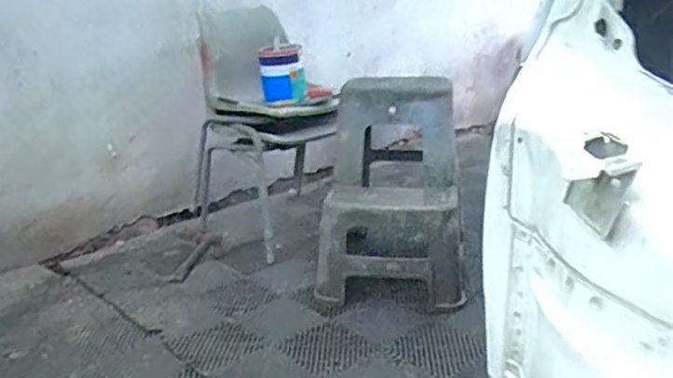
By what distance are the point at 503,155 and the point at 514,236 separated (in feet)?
0.25

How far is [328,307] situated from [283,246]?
42.0cm

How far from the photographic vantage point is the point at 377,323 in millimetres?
1665

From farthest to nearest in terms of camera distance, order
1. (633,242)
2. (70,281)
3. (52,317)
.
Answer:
(70,281) → (52,317) → (633,242)

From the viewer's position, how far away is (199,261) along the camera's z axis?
1.98 meters

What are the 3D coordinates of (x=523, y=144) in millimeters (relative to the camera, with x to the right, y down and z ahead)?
(167, -39, 556)

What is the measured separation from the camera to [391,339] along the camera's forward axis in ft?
5.19

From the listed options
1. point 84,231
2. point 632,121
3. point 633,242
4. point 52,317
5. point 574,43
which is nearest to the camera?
point 633,242

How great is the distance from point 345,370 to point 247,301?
0.42 metres

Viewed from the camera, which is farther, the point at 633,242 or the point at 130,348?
the point at 130,348

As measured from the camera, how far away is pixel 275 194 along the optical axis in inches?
98.70

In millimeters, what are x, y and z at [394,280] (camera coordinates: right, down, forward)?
(162, 255, 1728)

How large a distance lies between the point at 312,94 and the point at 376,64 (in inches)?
33.48

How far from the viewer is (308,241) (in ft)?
6.72

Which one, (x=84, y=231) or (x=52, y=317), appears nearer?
(x=52, y=317)

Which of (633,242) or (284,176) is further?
(284,176)

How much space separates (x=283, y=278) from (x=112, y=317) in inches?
20.22

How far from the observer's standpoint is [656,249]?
1.334ft

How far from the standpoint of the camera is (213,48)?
1.90m

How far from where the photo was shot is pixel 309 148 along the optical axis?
8.004ft

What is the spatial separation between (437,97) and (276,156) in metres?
0.84

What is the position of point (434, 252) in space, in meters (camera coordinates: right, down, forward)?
(0.262, 0.170, 1.661)

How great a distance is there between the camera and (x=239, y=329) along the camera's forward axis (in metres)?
1.62
